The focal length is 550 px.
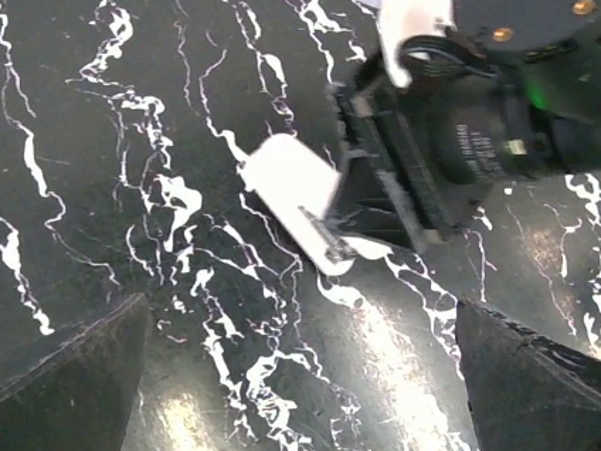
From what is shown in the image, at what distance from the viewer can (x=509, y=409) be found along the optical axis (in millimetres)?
110

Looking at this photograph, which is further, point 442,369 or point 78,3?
point 78,3

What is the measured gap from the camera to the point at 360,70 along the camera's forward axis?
0.807 ft

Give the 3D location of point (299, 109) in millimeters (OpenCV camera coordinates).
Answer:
(0, -91, 439)

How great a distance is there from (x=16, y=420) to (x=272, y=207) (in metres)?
0.322

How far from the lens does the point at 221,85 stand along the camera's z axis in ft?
1.436

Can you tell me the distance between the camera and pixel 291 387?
39.0 cm

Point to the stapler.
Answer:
(294, 219)

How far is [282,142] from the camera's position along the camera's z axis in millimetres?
412

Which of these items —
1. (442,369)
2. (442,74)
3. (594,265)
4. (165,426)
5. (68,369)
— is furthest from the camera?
(594,265)

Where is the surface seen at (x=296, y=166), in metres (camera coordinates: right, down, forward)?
(-0.002, -0.043, 0.405)

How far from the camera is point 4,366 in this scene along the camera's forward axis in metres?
0.095

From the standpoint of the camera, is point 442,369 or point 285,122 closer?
point 442,369

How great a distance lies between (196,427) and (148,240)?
13.7 cm

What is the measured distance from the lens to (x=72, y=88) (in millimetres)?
426

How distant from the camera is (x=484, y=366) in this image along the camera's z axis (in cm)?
12.6

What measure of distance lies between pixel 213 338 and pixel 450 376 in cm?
17.5

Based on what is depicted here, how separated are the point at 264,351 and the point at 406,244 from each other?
5.71 inches
